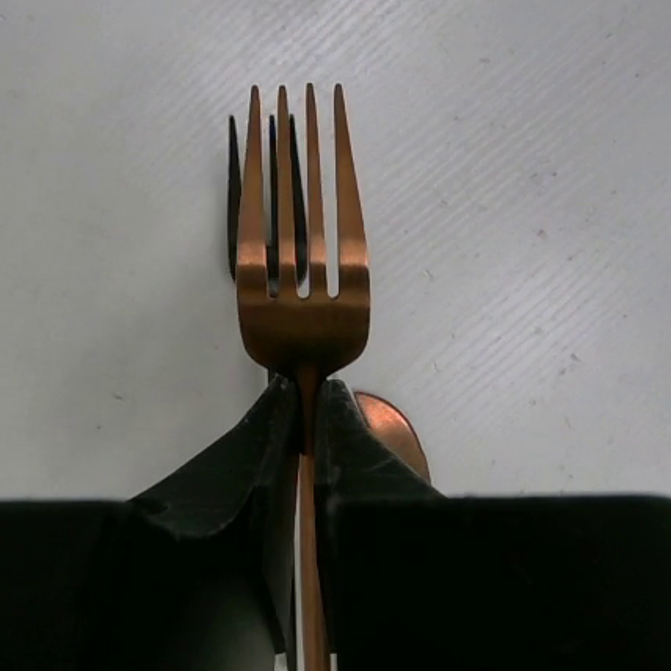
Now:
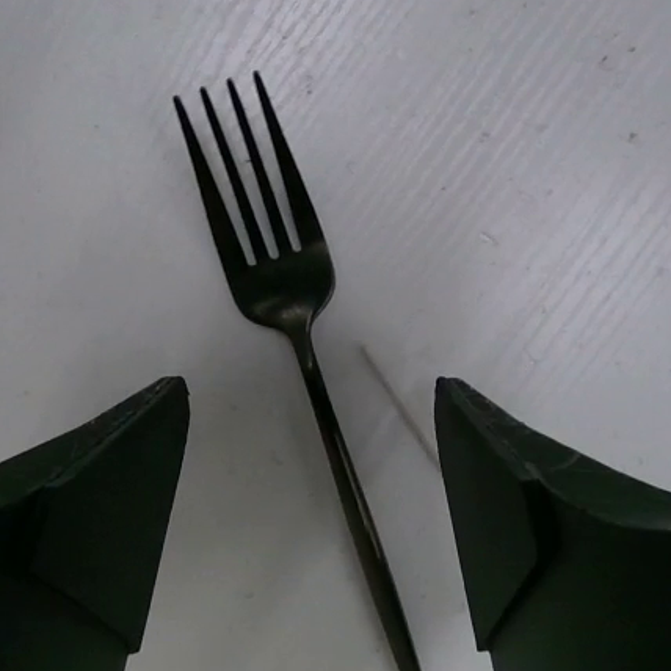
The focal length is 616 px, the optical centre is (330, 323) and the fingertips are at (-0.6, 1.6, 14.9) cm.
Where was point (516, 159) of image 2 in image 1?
[461, 225]
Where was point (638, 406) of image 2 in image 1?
[501, 422]
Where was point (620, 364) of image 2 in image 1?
[495, 388]
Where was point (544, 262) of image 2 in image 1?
[461, 302]
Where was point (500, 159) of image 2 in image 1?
[450, 222]
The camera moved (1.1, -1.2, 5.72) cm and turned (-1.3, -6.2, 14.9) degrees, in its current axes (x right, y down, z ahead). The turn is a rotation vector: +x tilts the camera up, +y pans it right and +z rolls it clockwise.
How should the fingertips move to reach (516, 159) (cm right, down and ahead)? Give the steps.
In image 1: (461, 225)
Lens distortion: small, but there's too little parallax to triangulate reliably
Estimated depth ≈ 15.5 cm
Right of the camera = (x − centre x) × depth ÷ focal length = (516 − 330) × 15.5 ÷ 616 = 4.7 cm
Down from the camera = (y − centre y) × depth ÷ focal length = (159 − 323) × 15.5 ÷ 616 = -4.1 cm
Offset = (right, down, depth) − fingertips = (4.7, -4.1, 15.5) − (-0.6, 1.6, 14.9) = (5.3, -5.7, 0.6) cm
If I closed now, would that point be between the fingertips? no
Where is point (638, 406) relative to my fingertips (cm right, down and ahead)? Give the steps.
In image 1: (501, 422)
Lens distortion: small
Corrected for the turn = (501, 422) rotated by (1.3, 6.2, -14.9) degrees = (593, 354)
Disparity in y = 354 − 406 = -52 px
Pixels from centre = 354 − 323 = 31 px
Depth = (focal length × move down − pixels from centre × move ahead) ÷ disparity = (616 × (-1.2) − 31 × 5.72) ÷ (-52) = (-739.2 − 177.32) ÷ (-52) = -916.52 ÷ (-52) = 17.6 cm
Right of the camera = (x − centre x) × depth ÷ focal length = (638 − 330) × 17.6 ÷ 616 = 8.8 cm
Down from the camera = (y − centre y) × depth ÷ focal length = (406 − 323) × 17.6 ÷ 616 = 2.4 cm
Offset = (right, down, depth) − fingertips = (8.8, 2.4, 17.6) − (-0.6, 1.6, 14.9) = (9.4, 0.8, 2.7) cm
If I closed now, would that point be between the fingertips? no
